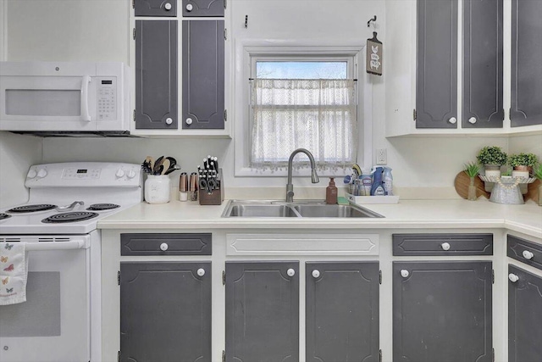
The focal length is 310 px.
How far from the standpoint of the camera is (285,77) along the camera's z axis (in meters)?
2.19

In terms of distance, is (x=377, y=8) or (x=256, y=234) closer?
(x=256, y=234)

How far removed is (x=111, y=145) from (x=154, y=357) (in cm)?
141

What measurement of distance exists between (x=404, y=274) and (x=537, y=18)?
4.88 ft

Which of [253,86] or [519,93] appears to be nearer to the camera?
[519,93]

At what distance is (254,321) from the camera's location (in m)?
1.48

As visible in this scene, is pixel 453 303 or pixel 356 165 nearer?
pixel 453 303

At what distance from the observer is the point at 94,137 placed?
2.13m

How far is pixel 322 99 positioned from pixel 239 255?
1.26 meters

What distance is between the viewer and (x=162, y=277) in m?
1.47

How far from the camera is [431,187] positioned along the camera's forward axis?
2.20 m

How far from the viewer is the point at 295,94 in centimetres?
215

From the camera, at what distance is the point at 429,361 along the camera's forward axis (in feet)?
4.88

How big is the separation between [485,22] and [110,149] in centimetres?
252

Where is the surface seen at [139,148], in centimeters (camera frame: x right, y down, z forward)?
(-93, -23, 215)

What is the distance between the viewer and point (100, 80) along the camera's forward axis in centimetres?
171

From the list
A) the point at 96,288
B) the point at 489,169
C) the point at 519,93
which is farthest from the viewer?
the point at 489,169

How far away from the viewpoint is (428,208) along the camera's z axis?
5.89 feet

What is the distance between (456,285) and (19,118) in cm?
246

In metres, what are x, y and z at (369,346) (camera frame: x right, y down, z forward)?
(0.48, 0.80, 1.49)

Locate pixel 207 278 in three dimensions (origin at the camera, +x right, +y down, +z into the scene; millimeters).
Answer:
(-309, 471, 1478)

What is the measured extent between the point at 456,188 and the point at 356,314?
1294 mm

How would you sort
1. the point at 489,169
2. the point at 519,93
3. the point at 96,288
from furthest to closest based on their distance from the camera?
the point at 489,169 → the point at 519,93 → the point at 96,288
